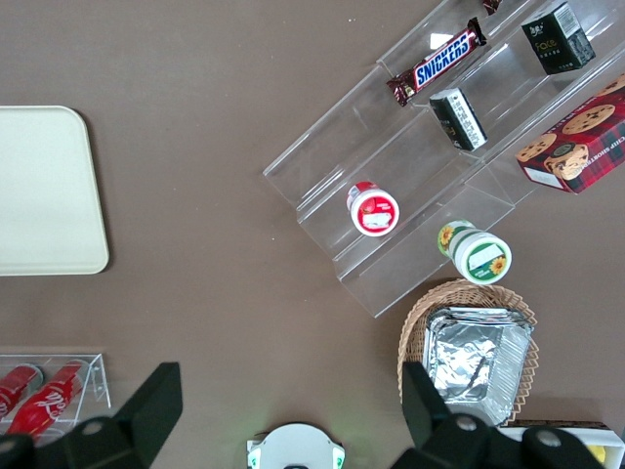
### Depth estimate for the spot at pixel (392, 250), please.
around 56.4 cm

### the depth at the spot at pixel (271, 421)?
around 73.4 cm

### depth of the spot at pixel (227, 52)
around 54.1 cm

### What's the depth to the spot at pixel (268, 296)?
around 65.8 cm

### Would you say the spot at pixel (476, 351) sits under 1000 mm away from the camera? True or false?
true

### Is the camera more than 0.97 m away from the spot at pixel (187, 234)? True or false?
false

